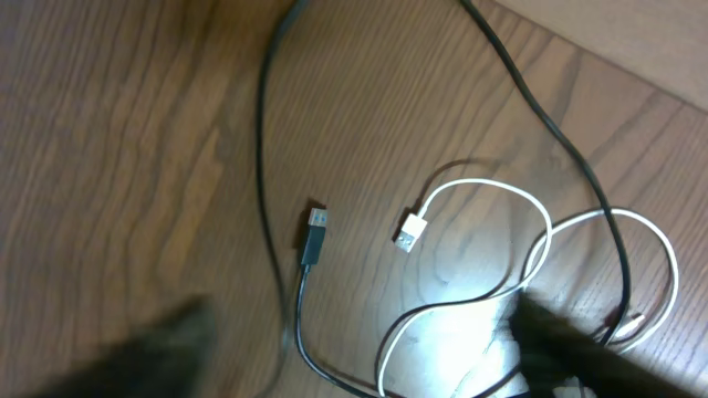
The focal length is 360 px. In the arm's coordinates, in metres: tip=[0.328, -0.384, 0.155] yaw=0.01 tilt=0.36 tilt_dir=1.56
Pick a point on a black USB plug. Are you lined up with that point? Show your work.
Black USB plug: at (318, 213)
Spot straight below the gripper: (349, 230)
Error right in the image ≈ -0.022 m
Error up in the image ≈ 0.012 m
Image right, in the arm's axes = (cos(yaw), sin(yaw)) = (cos(0.01), sin(0.01)) = (1.000, 0.010)
Image up, in the arm's axes = (-sin(yaw), cos(yaw)) = (-0.010, 1.000)
Move = error right * image right + error up * image up = -0.022 * (1.000, 0.010) + 0.012 * (-0.010, 1.000) = (-0.022, 0.012) m
Goal = tip + move = (0.328, -0.384) + (-0.022, 0.012) = (0.306, -0.372) m
Distance to move = sqrt((-0.022)^2 + 0.012^2) = 0.025 m
Lined up (within 0.02 m)? 0.025 >= 0.02, so no
